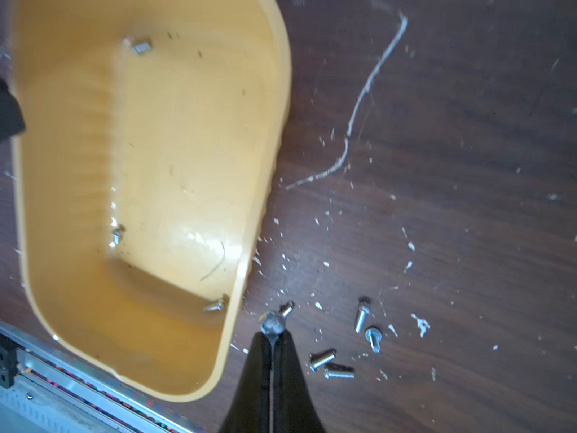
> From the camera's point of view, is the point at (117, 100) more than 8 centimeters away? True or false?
True
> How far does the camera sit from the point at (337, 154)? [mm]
173
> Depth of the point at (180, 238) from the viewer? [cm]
20.4
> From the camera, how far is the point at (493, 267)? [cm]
17.6
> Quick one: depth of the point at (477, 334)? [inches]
7.4
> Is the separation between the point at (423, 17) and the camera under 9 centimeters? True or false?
False
